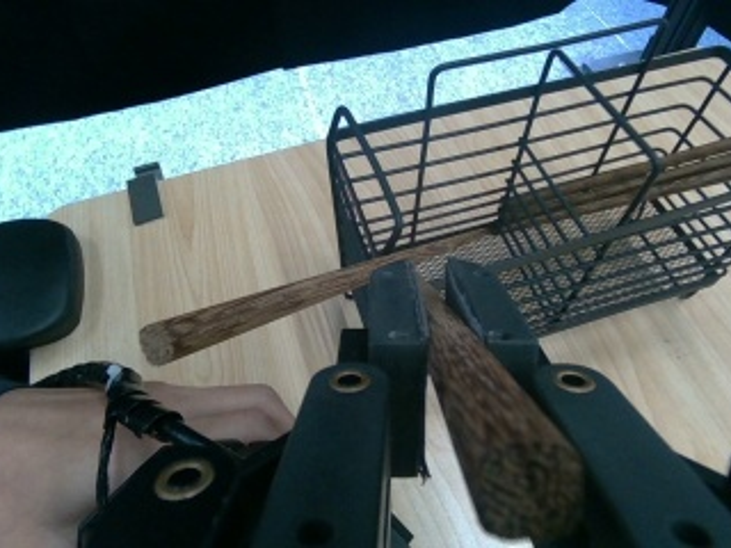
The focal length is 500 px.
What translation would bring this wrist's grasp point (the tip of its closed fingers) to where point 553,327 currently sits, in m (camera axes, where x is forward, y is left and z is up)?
(0.154, -0.089, -0.023)

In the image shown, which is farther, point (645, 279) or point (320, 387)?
point (645, 279)

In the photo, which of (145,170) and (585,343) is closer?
(585,343)

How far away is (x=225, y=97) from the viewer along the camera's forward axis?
4.596 feet

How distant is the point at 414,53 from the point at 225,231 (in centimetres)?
129.5

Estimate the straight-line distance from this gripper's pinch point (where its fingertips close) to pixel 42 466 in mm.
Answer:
158

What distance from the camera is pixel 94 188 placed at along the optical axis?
1236 millimetres

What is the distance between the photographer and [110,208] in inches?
14.24

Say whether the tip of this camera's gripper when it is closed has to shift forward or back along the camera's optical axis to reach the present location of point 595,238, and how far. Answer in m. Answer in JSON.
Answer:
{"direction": "forward", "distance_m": 0.073}

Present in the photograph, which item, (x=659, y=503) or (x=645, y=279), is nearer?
(x=659, y=503)

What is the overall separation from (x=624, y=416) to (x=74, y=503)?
0.18m

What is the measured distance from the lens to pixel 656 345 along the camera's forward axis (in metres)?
0.29

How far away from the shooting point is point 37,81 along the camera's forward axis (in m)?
1.01

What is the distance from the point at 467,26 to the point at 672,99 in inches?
39.12

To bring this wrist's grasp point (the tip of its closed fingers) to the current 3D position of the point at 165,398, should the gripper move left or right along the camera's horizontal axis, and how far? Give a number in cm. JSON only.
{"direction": "left", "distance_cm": 9.1}

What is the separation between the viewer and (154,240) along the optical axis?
13.56 inches

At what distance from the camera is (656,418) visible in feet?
0.87

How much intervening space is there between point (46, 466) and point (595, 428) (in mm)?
192

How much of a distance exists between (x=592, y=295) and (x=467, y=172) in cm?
13.5

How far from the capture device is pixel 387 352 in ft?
0.25

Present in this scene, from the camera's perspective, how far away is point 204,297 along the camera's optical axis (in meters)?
0.32

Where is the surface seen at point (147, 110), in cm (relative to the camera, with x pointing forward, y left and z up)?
(138.8, 60.0, 45.1)

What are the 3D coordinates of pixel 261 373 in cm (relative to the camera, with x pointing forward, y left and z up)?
(29.0, 6.0, -5.8)

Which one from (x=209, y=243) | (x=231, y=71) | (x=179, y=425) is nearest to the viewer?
(x=179, y=425)

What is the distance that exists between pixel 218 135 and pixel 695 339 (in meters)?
1.25

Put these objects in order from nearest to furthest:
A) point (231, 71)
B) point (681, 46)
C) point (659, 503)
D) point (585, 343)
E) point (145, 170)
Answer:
1. point (659, 503)
2. point (585, 343)
3. point (145, 170)
4. point (231, 71)
5. point (681, 46)

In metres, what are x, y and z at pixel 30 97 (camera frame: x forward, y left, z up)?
(1.035, 0.683, 0.362)
